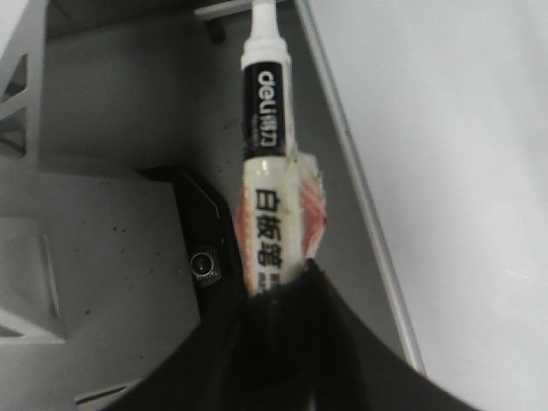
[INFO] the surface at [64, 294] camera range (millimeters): 532
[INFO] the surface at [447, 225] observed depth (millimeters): 334
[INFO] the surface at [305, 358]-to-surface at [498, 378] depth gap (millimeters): 235
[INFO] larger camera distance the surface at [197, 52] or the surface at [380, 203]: surface at [197, 52]
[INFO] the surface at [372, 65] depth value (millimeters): 382
